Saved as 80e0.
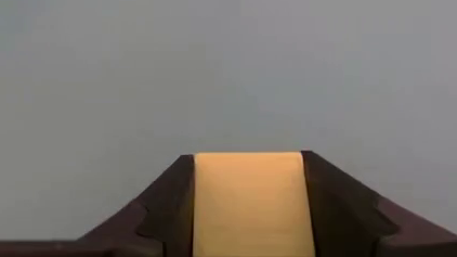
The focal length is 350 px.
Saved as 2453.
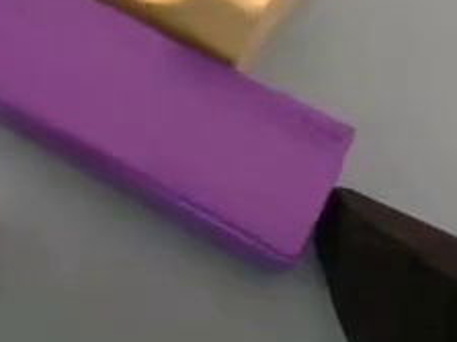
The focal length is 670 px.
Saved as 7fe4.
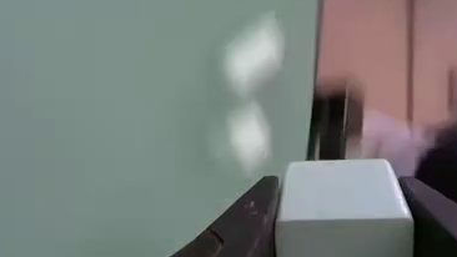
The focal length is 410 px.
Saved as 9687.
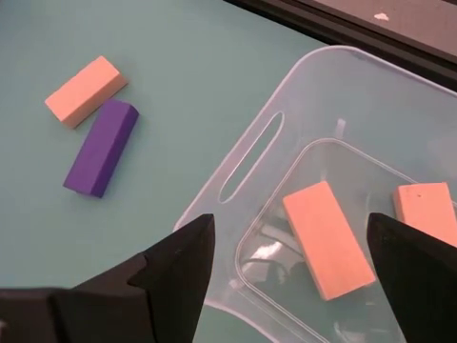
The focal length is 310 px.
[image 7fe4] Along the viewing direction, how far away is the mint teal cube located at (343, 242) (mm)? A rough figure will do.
81 mm.
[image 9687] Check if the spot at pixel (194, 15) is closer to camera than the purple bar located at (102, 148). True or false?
False.
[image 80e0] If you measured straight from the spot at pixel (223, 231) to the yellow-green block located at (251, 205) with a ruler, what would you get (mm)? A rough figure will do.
9 mm.
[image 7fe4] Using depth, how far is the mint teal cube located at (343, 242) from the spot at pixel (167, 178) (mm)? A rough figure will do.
199 mm.
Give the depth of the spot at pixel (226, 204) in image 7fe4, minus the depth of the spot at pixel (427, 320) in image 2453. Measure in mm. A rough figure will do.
209 mm.
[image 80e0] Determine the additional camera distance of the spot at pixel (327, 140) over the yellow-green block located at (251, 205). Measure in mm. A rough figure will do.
27 mm.
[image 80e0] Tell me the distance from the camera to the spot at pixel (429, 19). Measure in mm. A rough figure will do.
135 mm.
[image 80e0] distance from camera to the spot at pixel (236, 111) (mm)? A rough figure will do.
121 mm.
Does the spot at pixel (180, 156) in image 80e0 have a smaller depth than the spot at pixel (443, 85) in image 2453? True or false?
True.
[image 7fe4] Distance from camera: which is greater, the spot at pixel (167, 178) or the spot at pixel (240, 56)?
The spot at pixel (240, 56).
